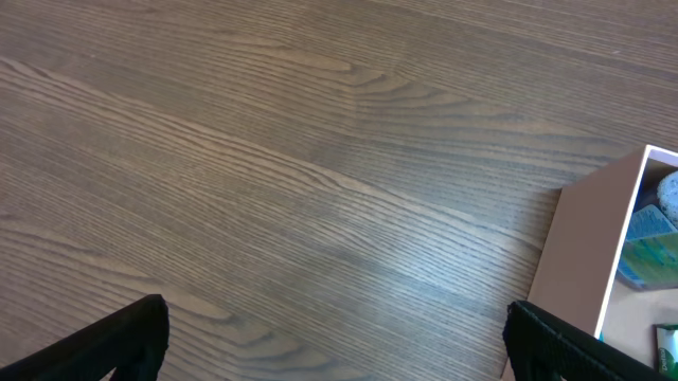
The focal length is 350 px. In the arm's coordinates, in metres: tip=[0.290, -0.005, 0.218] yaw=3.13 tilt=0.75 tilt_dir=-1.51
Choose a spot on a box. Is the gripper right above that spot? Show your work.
Box: at (577, 291)
Going straight down, the gripper lands at: (353, 300)
Offset right in the picture ~ 0.154 m
Offset up in the picture ~ 0.008 m
Picture right, in the arm's axes = (cos(yaw), sin(yaw)) = (cos(3.13), sin(3.13)) = (-1.000, 0.012)
Picture up, in the arm's axes = (-sin(yaw), cos(yaw)) = (-0.012, -1.000)
Move = offset right * picture right + offset up * picture up = 0.154 * (-1.000, 0.012) + 0.008 * (-0.012, -1.000) = (-0.154, -0.006) m
Goal = tip + move = (0.290, -0.005) + (-0.154, -0.006) = (0.136, -0.011) m
Distance to move = sqrt((-0.154)**2 + (-0.006)**2) = 0.154 m
Lined up (within 0.02 m)? 0.154 >= 0.02, so no
